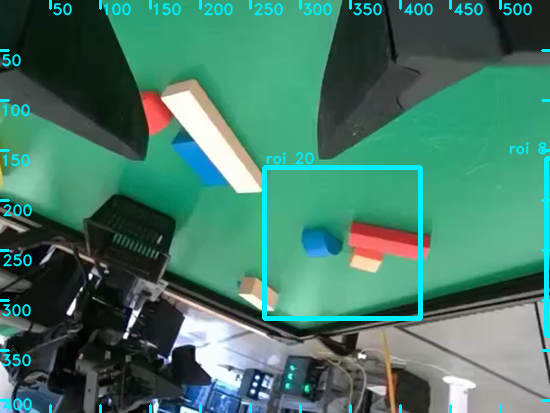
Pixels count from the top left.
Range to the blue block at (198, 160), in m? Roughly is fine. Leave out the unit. 0.34
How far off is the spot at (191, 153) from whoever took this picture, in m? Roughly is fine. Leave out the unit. 0.33
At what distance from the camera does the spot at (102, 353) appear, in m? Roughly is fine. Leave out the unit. 0.52
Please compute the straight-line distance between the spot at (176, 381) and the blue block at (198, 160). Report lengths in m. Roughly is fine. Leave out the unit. 0.34
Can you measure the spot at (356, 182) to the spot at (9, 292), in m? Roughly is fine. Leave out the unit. 1.02
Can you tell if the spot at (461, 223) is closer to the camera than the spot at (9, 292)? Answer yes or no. Yes.
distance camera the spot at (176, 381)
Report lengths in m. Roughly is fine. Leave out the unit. 0.51
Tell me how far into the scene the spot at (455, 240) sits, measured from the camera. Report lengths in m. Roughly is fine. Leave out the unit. 0.35
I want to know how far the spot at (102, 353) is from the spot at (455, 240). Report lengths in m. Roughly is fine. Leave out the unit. 0.47
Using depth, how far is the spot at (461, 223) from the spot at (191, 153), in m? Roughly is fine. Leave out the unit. 0.25
